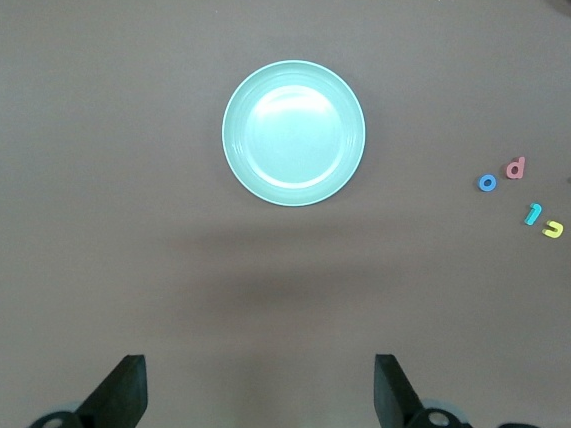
> Quick one: depth of the point at (410, 36), in cm? Reply in plain English.
From the look of it, the point at (410, 36) is 53.4 cm from the camera.
> How far into the scene is the point at (517, 125), counting from the camera, in cm? Reply in plain English.
The distance from the camera to the point at (517, 125) comes out to 55.6 cm.
> Which is farther out, the point at (340, 412) or the point at (271, 188)? Reply in plain English.
For the point at (340, 412) versus the point at (271, 188), the deeper object is the point at (340, 412).
> What's the z-distance of the point at (414, 358) from the camera, in cm? Reply in plain English.
Looking through the camera, the point at (414, 358) is about 62.7 cm away.
> How far is the point at (376, 240) from me, looking through this camera, in cm? Reply in plain English.
In camera coordinates, the point at (376, 240) has a depth of 59.0 cm.
> Does the point at (94, 261) fall at a range of less than 30 cm from the camera?
No.
> Now find how far the point at (414, 358) is from the point at (376, 240). In cm, please. Reply in plain English.
The direct distance between the point at (376, 240) and the point at (414, 358) works out to 21.2 cm.
